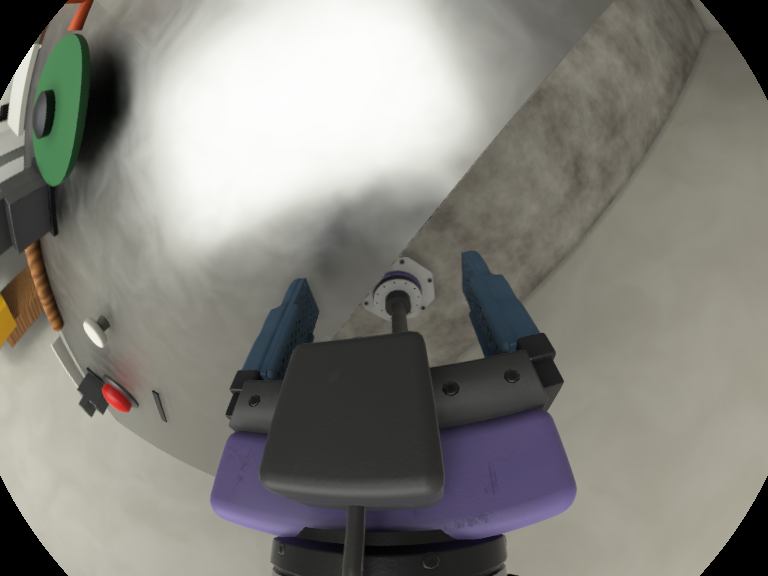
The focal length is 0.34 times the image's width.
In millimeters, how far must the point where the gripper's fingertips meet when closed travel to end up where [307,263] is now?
57

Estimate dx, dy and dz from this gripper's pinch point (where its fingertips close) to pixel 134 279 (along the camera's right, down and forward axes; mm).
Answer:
(-258, -6, 19)

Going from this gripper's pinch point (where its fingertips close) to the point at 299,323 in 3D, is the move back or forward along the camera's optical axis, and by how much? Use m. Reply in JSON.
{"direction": "back", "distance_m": 0.023}

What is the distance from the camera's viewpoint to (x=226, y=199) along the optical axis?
0.468 ft

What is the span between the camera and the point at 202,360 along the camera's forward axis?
240 millimetres

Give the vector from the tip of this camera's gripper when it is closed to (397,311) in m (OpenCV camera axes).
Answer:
(0.055, 0.100, 0.901)

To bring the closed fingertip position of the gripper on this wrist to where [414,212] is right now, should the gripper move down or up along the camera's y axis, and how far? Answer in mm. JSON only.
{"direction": "up", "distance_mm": 43}

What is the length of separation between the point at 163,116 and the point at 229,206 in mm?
91

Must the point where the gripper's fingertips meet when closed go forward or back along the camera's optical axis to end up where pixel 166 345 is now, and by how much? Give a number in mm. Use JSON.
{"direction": "forward", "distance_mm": 72}

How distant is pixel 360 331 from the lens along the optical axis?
1439 millimetres

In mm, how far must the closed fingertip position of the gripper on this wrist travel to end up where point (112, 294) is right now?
333

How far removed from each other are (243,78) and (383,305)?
1.116m

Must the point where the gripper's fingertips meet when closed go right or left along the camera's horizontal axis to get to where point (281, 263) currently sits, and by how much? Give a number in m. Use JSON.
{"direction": "left", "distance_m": 0.073}

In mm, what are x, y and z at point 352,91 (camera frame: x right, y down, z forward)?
(-17, -106, 111)

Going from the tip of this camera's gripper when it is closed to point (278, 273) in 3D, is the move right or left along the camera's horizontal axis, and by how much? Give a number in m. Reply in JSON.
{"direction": "left", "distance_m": 0.077}

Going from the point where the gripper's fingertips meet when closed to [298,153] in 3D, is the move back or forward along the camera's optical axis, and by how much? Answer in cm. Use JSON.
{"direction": "back", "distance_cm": 2.8}

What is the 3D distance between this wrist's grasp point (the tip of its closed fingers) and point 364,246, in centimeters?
2.8

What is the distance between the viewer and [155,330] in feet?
0.712

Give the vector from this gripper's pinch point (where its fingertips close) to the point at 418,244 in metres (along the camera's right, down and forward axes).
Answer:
(0.154, -0.193, 0.981)

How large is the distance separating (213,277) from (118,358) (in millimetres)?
367
